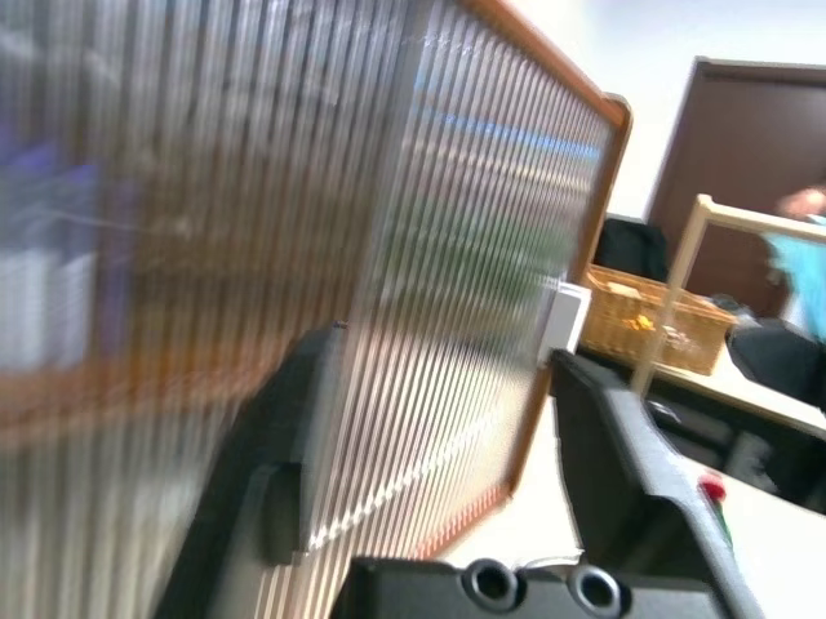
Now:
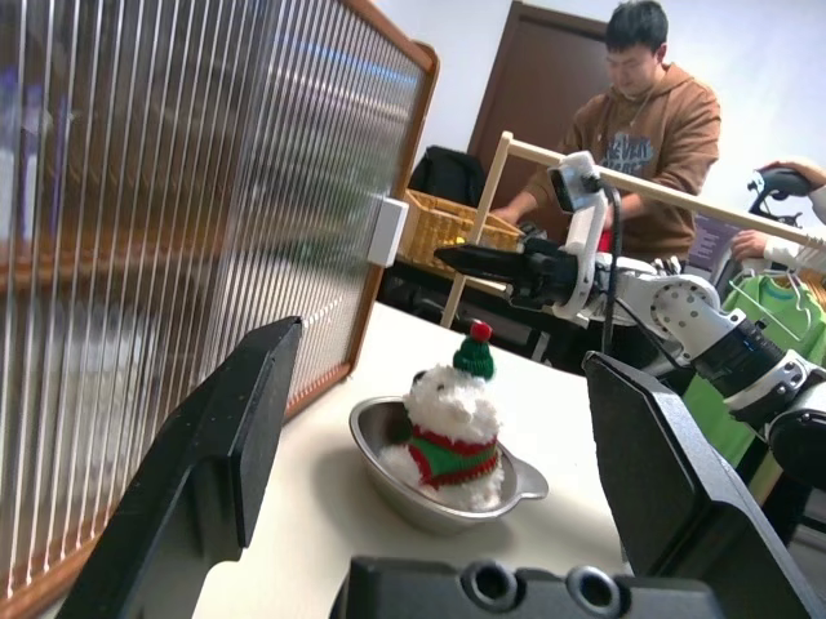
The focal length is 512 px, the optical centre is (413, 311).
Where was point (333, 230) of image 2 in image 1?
[493, 328]
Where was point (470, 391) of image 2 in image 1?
hidden
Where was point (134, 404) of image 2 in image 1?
hidden
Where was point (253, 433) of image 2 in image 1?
on the gripper
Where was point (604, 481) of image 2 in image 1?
on the gripper
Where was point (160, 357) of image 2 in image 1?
hidden
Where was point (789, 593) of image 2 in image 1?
on the gripper
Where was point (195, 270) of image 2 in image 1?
hidden
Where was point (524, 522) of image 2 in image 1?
out of view
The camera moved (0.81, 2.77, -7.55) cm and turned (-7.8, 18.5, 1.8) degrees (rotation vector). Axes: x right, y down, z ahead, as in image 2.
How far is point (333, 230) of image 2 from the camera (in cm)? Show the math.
Match in image 1: (493, 328)
Lens distortion: small
With the camera's turn undone = (493, 328) rotated by (7.8, -18.5, -1.8) degrees = (325, 258)
Disparity in y = 258 - 230 = 28 px
Pixels from centre = 258 - 311 = -53 px
Depth = (focal length * move down - pixels from centre * move ahead) / disparity = (512 * 2.77 - (-53) * (-7.55)) / 28 = (1418.24 - 400.15) / 28 = 1018.09 / 28 = 36.4 cm
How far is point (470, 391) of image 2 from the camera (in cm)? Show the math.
Match in image 1: hidden, so can't triangulate
Depth: about 35.3 cm
